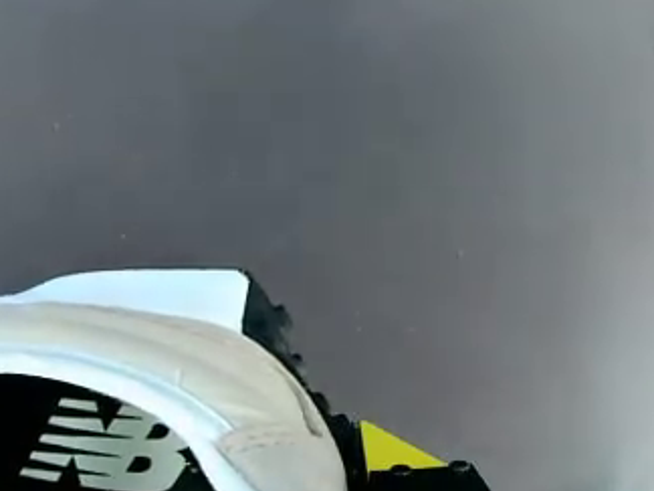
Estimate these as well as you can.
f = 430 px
> Which is at less depth: pixel 634,283 or pixel 483,457?
pixel 483,457
> For the log: distance between pixel 267,53 and pixel 352,97? Report lengths in inches. Leave out the unit.
2.2
> Pixel 612,469 from pixel 634,283, distance? Report lengths in inches. Leave out the unit.
8.4
> Of pixel 612,469 and pixel 352,97, which is a longer way from the camera?
pixel 612,469
> If you measured from the camera, how much farther would pixel 289,102 be than pixel 160,372? Report lengths in inches. Leave out the unit.
6.2
> From this vantage point, how far off is pixel 267,53? Report lengths in inches. Leave out the unit.
8.9
> how far is it pixel 483,457 to pixel 289,102
Report lengths in inches. Leave out the unit.
11.2
